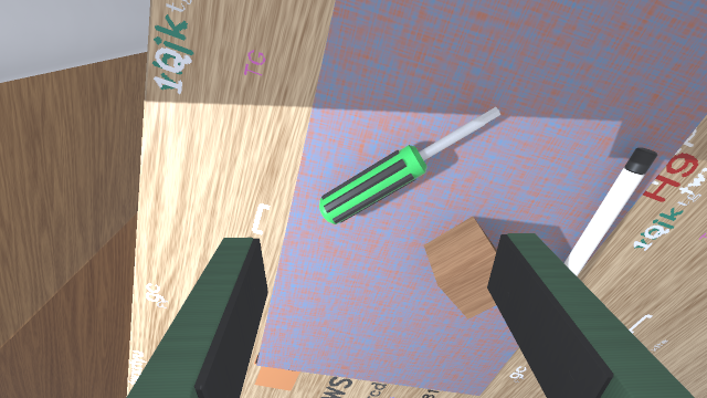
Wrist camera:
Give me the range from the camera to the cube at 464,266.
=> 211 mm.
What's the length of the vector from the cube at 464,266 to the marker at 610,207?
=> 114 mm.
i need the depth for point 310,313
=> 285 mm.
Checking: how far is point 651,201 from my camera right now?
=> 240 mm.
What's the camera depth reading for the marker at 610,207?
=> 227 mm.
